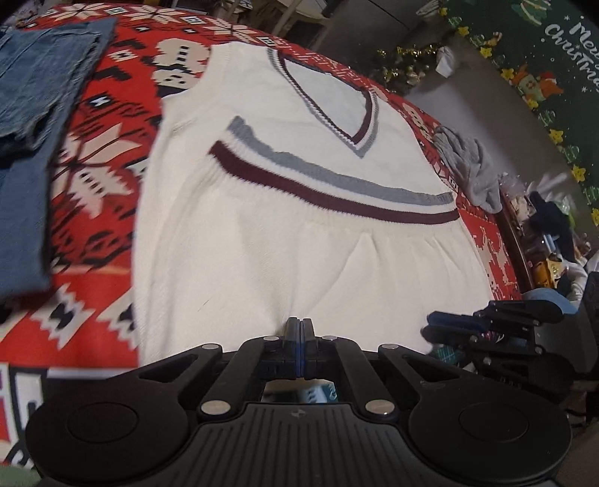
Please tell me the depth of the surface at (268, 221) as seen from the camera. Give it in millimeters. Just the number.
186
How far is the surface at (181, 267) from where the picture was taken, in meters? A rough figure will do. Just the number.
0.14
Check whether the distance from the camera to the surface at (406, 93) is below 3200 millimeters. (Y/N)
Y
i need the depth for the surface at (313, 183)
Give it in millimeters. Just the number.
227
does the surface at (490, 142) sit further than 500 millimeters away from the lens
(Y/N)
Y
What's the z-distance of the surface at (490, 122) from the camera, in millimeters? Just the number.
1028
